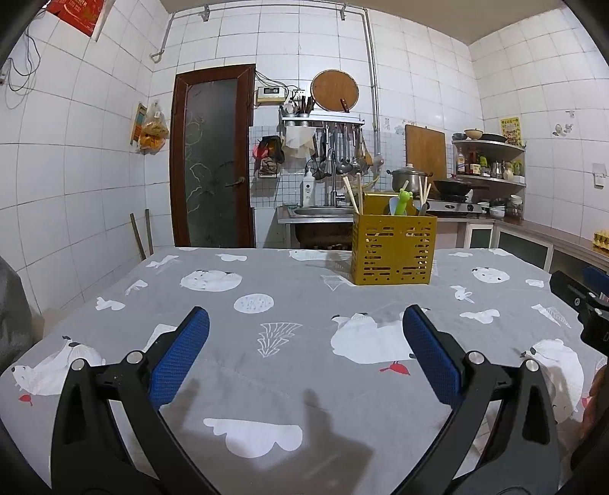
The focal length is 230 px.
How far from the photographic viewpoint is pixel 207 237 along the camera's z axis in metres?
1.68

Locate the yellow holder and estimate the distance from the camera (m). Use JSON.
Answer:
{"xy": [394, 249], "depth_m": 0.395}

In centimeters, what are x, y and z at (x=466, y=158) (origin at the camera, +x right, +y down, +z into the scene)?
(145.0, -75.2, 165.2)

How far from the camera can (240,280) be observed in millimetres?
427

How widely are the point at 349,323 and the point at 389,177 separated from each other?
5.354ft

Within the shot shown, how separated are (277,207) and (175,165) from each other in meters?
0.85

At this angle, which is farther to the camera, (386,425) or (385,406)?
(385,406)

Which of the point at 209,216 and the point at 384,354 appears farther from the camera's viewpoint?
the point at 209,216

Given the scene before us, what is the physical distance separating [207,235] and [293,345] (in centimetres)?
160.7

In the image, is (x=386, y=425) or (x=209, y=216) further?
(x=209, y=216)

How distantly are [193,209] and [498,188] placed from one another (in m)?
2.66

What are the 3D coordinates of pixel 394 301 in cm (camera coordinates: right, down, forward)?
(14.2, 9.3, 34.7)

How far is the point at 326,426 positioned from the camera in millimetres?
144

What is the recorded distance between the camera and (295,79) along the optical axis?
1.45 m

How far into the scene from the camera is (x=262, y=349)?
0.798 ft

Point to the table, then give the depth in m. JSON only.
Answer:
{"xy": [289, 381], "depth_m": 0.197}

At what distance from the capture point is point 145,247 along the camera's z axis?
1517mm

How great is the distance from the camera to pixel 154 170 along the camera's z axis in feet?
4.85

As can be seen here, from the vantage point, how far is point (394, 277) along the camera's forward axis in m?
0.41
